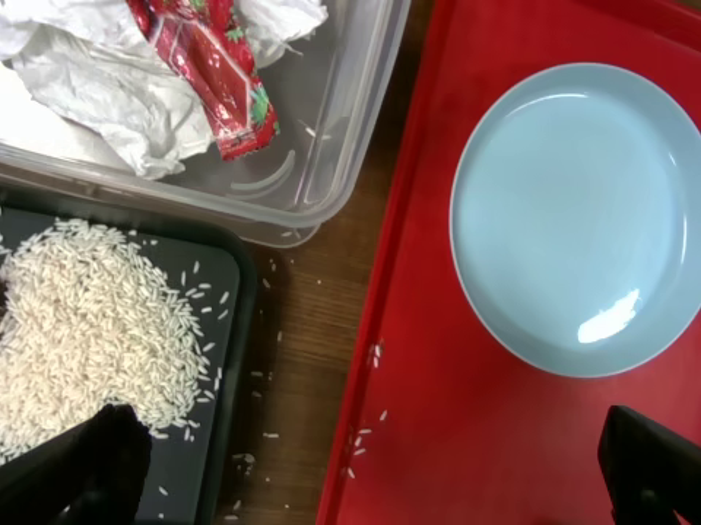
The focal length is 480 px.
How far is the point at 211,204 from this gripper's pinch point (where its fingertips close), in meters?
0.147

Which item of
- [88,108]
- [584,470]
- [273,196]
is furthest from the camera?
[584,470]

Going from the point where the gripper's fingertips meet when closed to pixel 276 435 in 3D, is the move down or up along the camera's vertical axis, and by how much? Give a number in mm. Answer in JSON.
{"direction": "down", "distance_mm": 62}

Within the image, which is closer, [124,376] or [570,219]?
[124,376]

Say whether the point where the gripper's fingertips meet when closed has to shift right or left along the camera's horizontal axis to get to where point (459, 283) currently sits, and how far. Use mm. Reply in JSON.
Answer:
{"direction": "right", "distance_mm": 61}

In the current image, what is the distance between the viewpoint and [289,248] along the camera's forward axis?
0.872ft

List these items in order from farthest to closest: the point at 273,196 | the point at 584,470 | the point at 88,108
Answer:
1. the point at 584,470
2. the point at 273,196
3. the point at 88,108

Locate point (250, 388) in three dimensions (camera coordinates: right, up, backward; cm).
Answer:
(-5.5, -6.9, -26.2)

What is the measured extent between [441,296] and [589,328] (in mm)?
102

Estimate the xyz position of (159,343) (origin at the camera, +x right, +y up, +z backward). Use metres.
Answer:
(-0.099, -0.042, -0.251)

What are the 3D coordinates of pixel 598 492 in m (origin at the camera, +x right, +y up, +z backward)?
(0.161, -0.150, -0.298)

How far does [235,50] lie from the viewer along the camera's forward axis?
227 mm

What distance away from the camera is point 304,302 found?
0.267 m

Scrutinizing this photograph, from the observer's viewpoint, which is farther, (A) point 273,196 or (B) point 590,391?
(B) point 590,391

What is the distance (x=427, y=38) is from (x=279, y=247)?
151mm

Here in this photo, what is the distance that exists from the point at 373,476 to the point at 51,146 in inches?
9.63

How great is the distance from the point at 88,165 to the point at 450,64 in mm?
206

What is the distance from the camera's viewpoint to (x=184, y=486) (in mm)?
255

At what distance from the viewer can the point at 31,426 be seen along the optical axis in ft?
0.791

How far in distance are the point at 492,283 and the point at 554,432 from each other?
0.345 ft

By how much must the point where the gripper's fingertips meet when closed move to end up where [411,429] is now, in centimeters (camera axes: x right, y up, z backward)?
(3.2, -6.4, -18.2)

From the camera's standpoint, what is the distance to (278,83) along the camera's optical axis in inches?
10.11

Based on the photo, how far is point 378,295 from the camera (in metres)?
0.271

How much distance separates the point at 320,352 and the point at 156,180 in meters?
0.125

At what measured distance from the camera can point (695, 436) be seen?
311mm

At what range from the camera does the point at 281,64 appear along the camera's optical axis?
25.7 cm

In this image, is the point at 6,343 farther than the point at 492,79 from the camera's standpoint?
No
